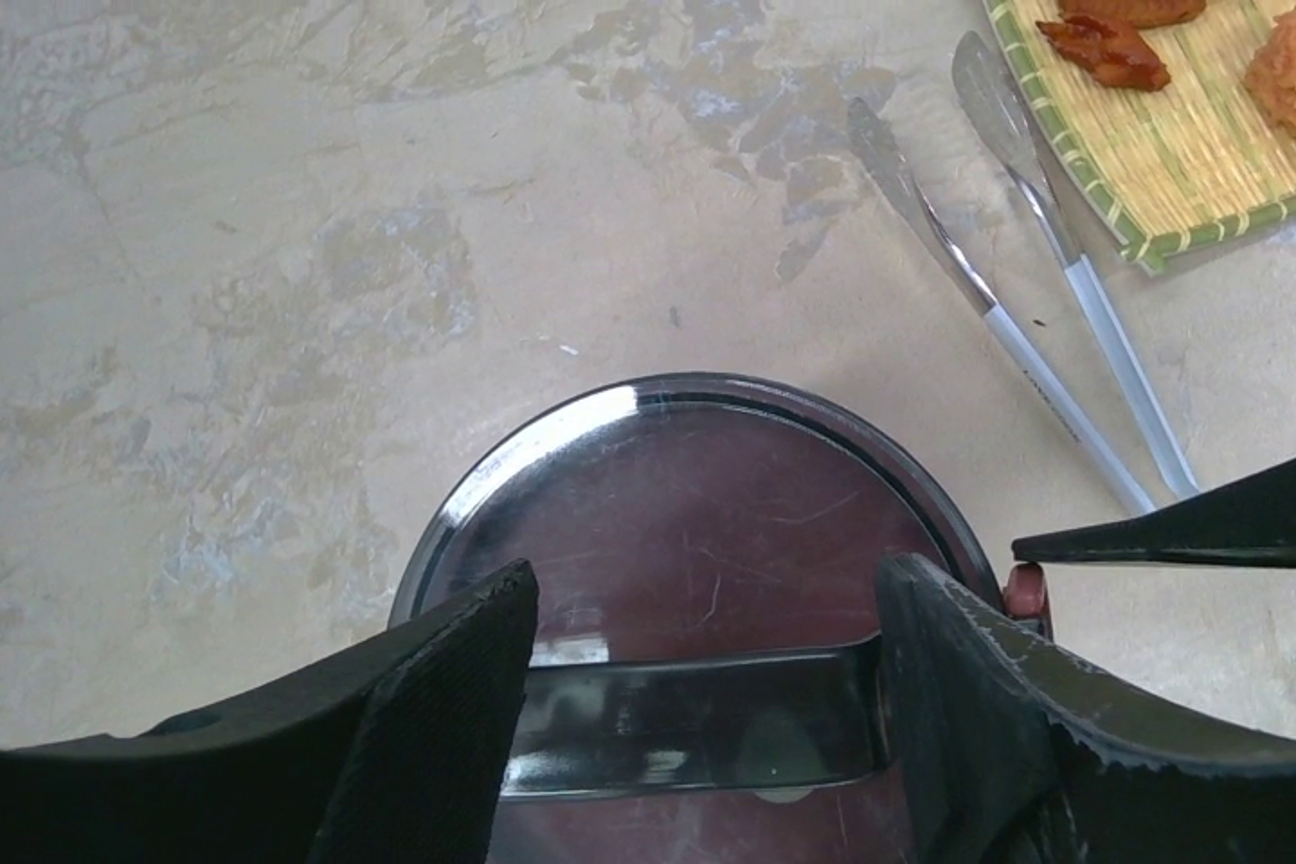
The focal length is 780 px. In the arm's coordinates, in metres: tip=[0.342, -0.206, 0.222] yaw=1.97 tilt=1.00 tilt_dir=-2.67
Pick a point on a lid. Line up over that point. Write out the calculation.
Lid: at (702, 503)
Spot straight below the gripper: (733, 565)
Error right in the image ~ -0.006 m
Error up in the image ~ 0.013 m
Image right, in the arm's axes = (cos(yaw), sin(yaw)) = (cos(1.97), sin(1.97)) = (-0.389, 0.921)
Image up, in the arm's axes = (-sin(yaw), cos(yaw)) = (-0.921, -0.389)
Move = error right * image right + error up * image up = -0.006 * (-0.389, 0.921) + 0.013 * (-0.921, -0.389) = (-0.010, -0.011) m
Target = tip + move = (0.342, -0.206) + (-0.010, -0.011) = (0.332, -0.217) m
Length of the move = sqrt((-0.010)**2 + (-0.011)**2) = 0.015 m
Lined up to begin with (within 0.02 m)? 0.015 < 0.02, so yes
